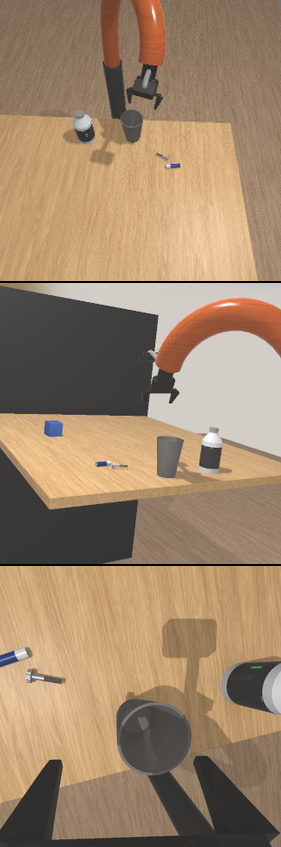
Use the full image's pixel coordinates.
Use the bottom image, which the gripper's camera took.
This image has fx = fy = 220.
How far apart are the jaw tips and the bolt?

~8.7 in

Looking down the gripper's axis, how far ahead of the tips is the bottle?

~5.2 in

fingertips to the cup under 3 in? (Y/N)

N

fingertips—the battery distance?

~9.6 in

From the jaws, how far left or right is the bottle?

right by 6.8 in

